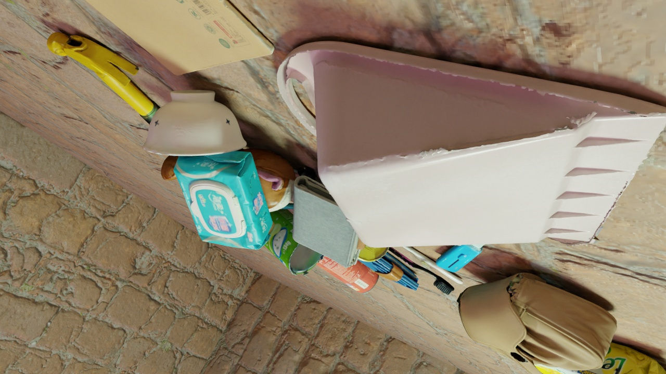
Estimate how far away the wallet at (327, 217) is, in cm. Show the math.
Endpoints: (294, 180), (353, 264)
Real span ≈ 13.4 cm
Apparent span = √((353 - 294)² + (264 - 180)²) = 103 px
Focal length ≈ 480 px
Depth = focal length · real span / apparent span = 480 · 13.4 / 103 = 62.4 cm
